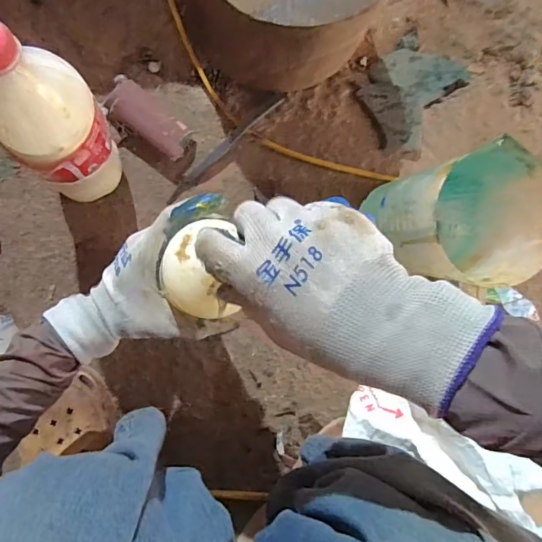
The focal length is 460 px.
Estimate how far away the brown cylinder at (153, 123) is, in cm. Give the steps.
Opposite edges: (109, 92), (187, 147)
Physical span: about 12.2 cm
Apparent span = sqrt((187 - 109)^2 + (147 - 92)^2) = 95 px
Depth = focal length * physical span / apparent span = 460 * 12.2 / 95 = 59.1 cm
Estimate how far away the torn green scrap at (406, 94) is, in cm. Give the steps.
Opposite edges: (451, 59), (385, 151)
Physical span: about 15.8 cm
Apparent span = sqrt((451 - 385)^2 + (151 - 59)^2) = 113 px
Depth = focal length * physical span / apparent span = 460 * 15.8 / 113 = 64.3 cm
